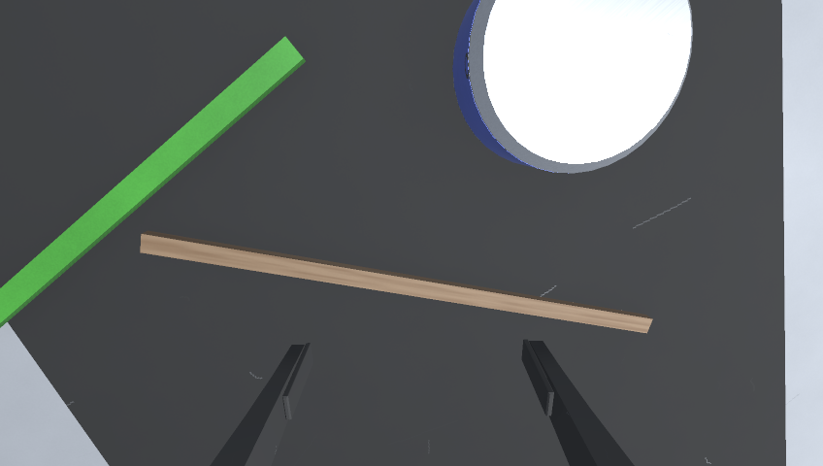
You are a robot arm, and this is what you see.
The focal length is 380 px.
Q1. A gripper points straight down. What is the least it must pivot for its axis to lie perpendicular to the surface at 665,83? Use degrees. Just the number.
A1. 0

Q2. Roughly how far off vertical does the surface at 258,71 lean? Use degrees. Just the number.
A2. 90

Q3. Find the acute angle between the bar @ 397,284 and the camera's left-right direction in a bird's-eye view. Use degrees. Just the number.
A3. 13

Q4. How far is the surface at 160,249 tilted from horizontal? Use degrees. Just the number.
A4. 0

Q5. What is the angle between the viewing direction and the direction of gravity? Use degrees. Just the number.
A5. 17

